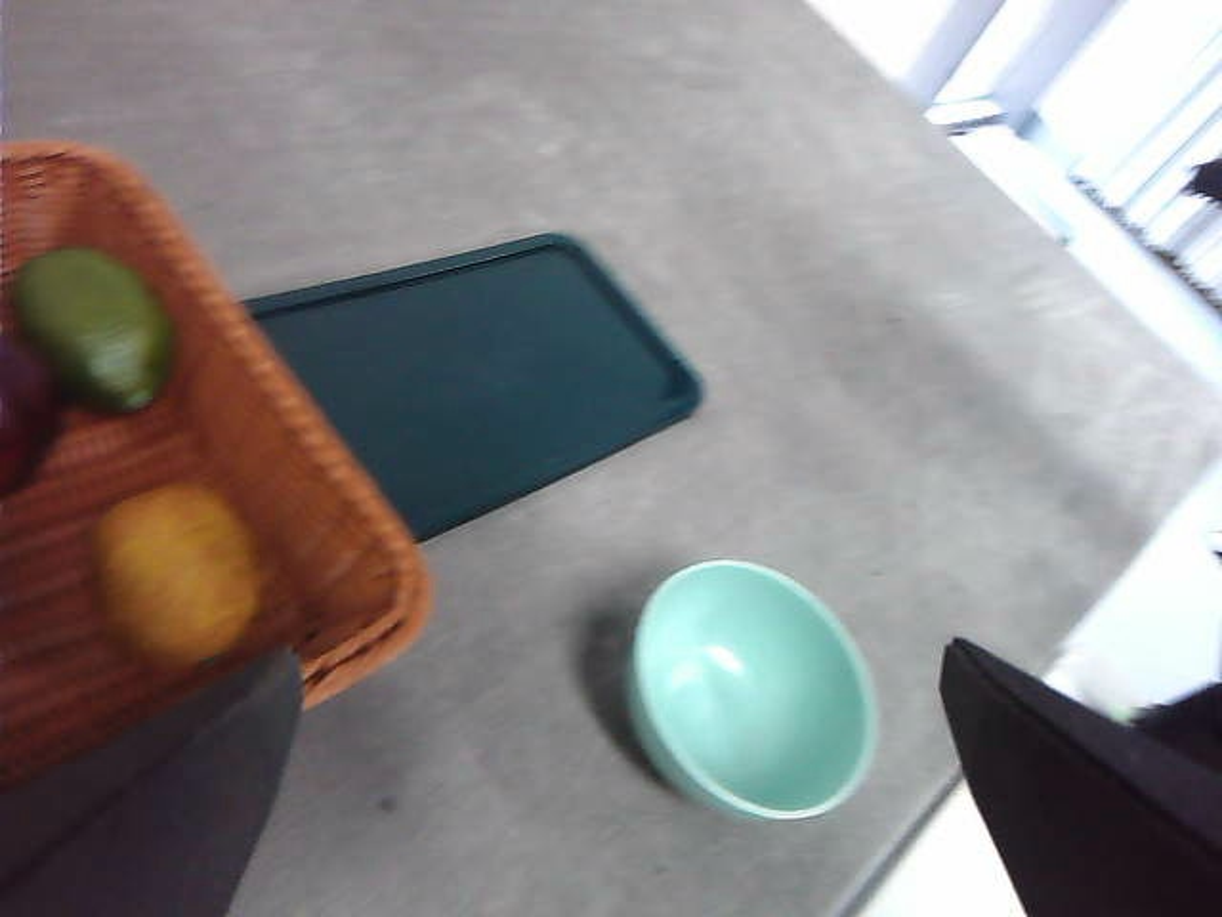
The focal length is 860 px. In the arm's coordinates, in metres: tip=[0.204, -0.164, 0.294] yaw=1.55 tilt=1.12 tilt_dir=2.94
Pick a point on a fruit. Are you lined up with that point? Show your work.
Fruit: pixel (180, 568)
Spot straight below the gripper: below the image
Offset right in the image ~ -0.103 m
Offset up in the image ~ 0.125 m
Image right, in the arm's axes = (cos(yaw), sin(yaw)) = (cos(1.55), sin(1.55)) = (0.021, 1.000)
Image up, in the arm's axes = (-sin(yaw), cos(yaw)) = (-1.000, 0.021)
Move = offset right * image right + offset up * image up = -0.103 * (0.021, 1.000) + 0.125 * (-1.000, 0.021) = (-0.127, -0.100) m
Goal = tip + move = (0.204, -0.164) + (-0.127, -0.100) = (0.077, -0.264) m
Length of the move = sqrt((-0.127)**2 + (-0.100)**2) = 0.162 m
Lined up (within 0.02 m)? 0.162 >= 0.02, so no
